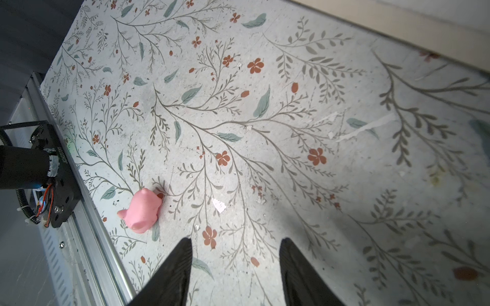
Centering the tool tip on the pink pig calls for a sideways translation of 9.9 cm left.
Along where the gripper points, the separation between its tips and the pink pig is 7.1 cm.
